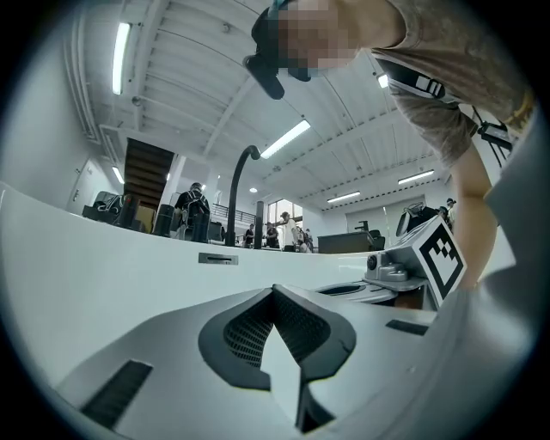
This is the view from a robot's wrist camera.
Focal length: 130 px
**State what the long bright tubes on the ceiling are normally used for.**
Lighting the room

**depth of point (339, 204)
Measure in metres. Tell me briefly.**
Somewhere near 5.40 m.

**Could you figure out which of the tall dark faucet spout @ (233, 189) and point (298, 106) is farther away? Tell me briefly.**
Point (298, 106), by depth.

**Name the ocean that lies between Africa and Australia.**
The Indian Ocean lies between Africa and Australia.

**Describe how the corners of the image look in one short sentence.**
The corners are dark because of the round fisheye view.

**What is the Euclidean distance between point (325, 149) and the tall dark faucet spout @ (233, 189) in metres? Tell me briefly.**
Estimated: 2.75 m.

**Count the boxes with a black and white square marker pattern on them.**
One

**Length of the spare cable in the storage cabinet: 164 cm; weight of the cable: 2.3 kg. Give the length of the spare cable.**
164 cm

